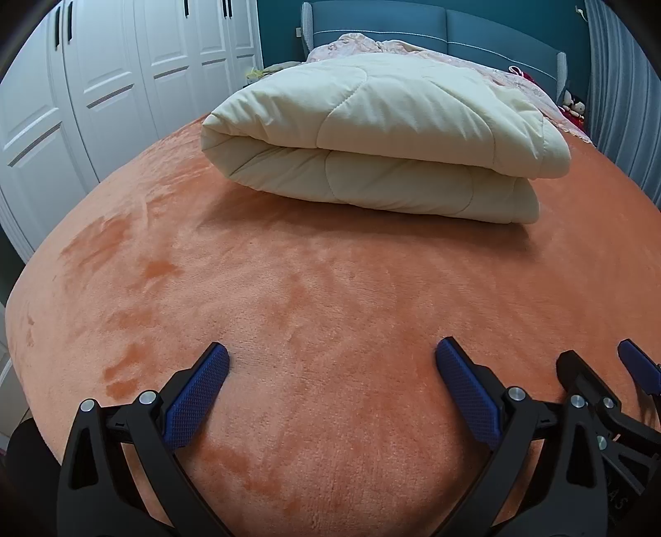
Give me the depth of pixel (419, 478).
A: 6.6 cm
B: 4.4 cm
A
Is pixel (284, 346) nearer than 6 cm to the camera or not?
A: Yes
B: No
B
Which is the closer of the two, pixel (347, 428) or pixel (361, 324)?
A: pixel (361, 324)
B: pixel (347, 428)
B
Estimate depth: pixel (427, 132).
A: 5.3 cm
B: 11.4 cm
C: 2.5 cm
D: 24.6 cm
B
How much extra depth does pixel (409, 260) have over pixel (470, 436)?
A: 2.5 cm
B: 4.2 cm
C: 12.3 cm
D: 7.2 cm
D
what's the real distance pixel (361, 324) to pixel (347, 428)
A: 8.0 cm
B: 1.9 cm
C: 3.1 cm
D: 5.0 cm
D
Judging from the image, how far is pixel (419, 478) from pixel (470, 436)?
2.7 cm.
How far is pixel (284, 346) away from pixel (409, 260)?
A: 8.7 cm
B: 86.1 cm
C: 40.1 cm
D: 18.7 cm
A
